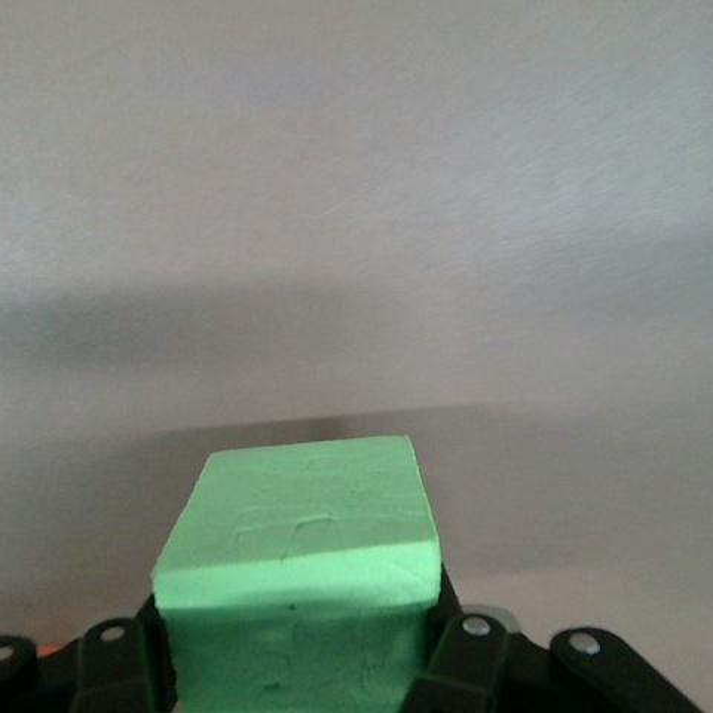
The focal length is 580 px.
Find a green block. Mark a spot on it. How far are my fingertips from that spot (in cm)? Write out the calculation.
Where the fingertips would meet: pixel (310, 568), depth ≈ 16.4 cm
Green block: pixel (296, 575), depth ≈ 12.1 cm
Ahead = object depth − fingertip depth = 12.1 − 16.4 = -4.3 cm
Right of the fingertips ≈ 0.0 cm
Down from the fingertips ≈ -1.4 cm
Straight-line distance = √(ahead² + right² + down²) = √((-4.3)² + 0.0² + (-1.4)²) = 4.5 cm
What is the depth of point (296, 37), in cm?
19.6
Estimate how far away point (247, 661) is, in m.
0.124
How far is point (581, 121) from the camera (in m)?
0.202
